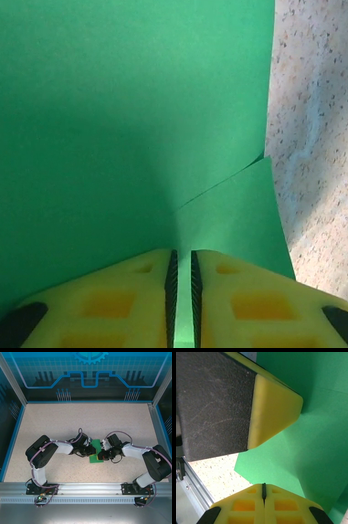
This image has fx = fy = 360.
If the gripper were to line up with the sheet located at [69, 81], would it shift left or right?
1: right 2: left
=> 2
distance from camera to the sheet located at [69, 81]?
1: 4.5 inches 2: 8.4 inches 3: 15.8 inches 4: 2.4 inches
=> 4
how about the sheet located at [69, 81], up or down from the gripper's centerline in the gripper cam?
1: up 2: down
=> 1
